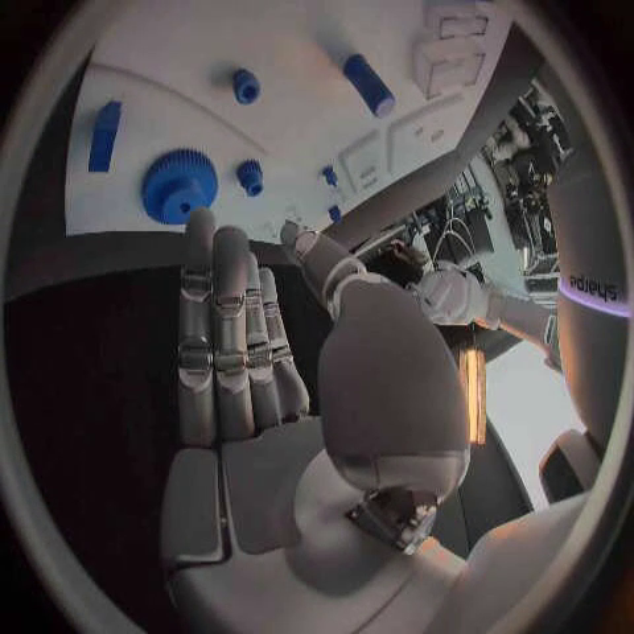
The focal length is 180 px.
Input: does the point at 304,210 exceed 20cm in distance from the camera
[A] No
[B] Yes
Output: B
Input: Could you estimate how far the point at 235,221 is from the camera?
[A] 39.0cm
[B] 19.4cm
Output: B
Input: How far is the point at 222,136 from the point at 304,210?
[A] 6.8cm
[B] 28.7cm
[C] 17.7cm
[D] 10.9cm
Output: C
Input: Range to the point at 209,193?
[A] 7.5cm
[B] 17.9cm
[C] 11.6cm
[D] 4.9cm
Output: C
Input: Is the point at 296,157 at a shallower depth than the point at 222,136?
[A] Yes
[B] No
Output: B
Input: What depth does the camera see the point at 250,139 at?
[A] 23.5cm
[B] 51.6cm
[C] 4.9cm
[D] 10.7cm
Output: D
